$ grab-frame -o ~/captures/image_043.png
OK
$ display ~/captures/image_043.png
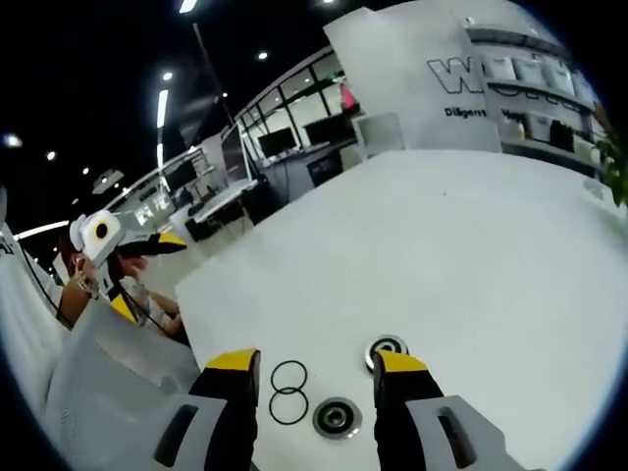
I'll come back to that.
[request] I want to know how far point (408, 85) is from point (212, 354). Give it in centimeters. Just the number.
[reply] 267.5
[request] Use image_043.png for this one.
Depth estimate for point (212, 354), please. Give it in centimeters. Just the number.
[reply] 25.3
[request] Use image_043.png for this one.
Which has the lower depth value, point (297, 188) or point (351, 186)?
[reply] point (351, 186)
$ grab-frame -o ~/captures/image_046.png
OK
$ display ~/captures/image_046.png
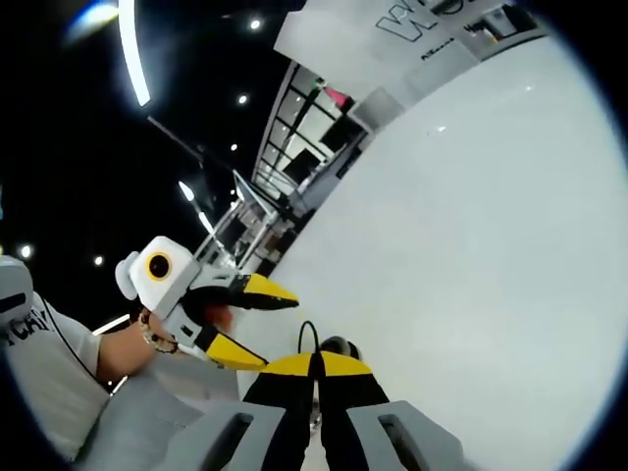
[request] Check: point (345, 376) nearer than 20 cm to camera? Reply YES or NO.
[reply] YES
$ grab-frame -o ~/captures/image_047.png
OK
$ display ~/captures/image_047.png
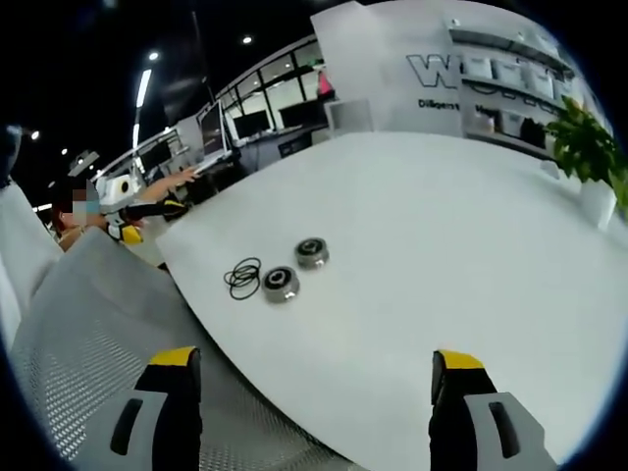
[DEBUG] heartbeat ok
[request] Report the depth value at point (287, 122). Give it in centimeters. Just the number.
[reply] 332.5
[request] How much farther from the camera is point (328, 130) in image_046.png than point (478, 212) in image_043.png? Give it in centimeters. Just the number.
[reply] 294.3
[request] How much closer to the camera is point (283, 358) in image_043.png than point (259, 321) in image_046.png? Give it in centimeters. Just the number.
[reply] 20.4
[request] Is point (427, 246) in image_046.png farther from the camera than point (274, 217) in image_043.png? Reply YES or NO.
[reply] NO
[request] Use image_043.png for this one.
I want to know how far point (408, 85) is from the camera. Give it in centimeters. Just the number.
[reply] 158.3
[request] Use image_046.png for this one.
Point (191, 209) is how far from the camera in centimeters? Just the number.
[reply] 411.2
